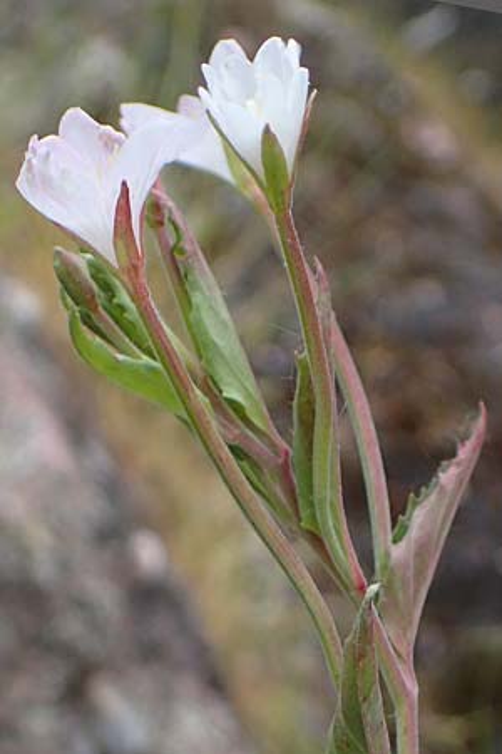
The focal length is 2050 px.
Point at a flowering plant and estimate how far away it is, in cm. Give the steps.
Position in the image: (223, 374)
Edge pixels: (133, 108), (414, 751)
Size in pixels = sqrt((414 - 133)**2 + (751 - 108)**2) = 702 px
Physical size ~ 3.9 cm
Distance = focal length * physical size / size in pixels = 2050 * 3.9 / 702 = 11.4 cm
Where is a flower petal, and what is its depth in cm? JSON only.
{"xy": [66, 191], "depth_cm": 11.2}
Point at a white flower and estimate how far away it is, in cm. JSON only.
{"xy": [94, 175], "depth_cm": 11.3}
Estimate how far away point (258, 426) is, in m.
0.12
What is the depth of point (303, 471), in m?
0.11
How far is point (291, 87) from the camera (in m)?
0.11
